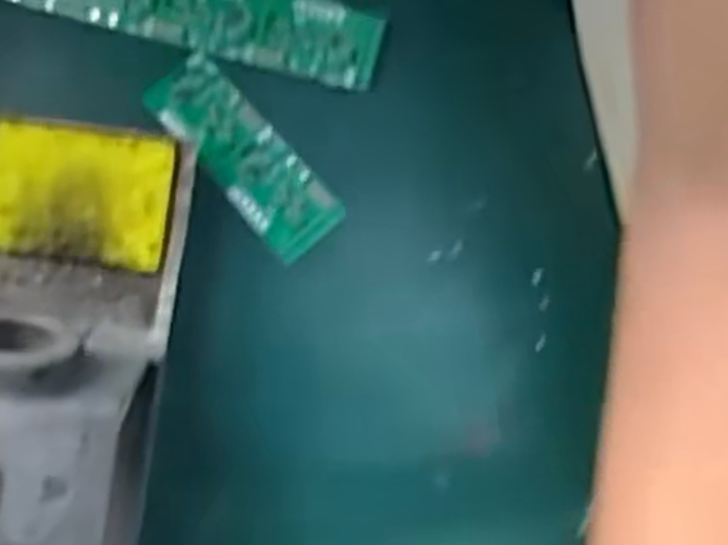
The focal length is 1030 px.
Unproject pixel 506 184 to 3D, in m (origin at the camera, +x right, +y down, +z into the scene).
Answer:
(0.045, -0.029, 0.337)

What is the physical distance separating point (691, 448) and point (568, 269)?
102 millimetres

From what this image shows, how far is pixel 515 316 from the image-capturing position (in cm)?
32.8

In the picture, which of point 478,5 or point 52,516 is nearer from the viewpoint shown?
point 52,516

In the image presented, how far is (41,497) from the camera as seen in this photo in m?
0.237

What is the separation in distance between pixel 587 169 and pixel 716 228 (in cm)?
11.1

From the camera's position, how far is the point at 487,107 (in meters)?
0.341

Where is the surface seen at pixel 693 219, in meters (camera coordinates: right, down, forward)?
(0.072, -0.012, 0.235)

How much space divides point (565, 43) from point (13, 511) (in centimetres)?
22.6

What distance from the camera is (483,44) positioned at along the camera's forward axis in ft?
1.133

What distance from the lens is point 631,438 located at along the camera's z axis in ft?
0.835

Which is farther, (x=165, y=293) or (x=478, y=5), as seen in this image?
(x=478, y=5)

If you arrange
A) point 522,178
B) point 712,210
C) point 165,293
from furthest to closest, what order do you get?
point 522,178 → point 165,293 → point 712,210

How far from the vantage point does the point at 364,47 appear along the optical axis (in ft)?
1.102

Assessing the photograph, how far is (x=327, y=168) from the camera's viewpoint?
0.332 meters

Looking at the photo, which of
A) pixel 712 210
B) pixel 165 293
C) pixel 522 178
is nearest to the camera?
pixel 712 210

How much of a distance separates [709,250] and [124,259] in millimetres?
164

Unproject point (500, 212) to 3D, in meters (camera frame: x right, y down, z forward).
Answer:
(0.043, -0.020, 0.335)

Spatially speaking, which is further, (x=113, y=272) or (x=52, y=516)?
(x=113, y=272)

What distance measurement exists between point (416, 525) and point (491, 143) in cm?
12.3

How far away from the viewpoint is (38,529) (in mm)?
238

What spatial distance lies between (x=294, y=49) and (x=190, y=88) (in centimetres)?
3.6

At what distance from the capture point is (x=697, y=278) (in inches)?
9.28
